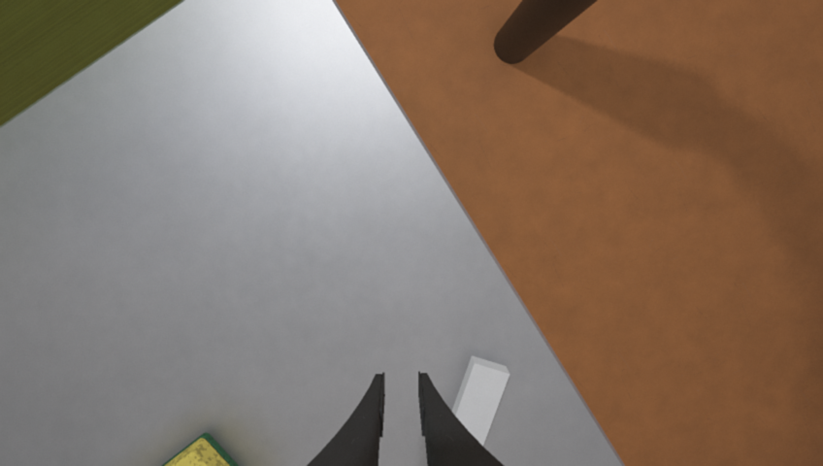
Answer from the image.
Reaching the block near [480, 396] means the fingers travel 5.3cm right, 7.6cm down and 14.8cm forward.
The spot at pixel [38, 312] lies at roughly 32.7cm from the camera.
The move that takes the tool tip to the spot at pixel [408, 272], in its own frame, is 0.5cm right, 0.6cm up and 15.9cm forward.
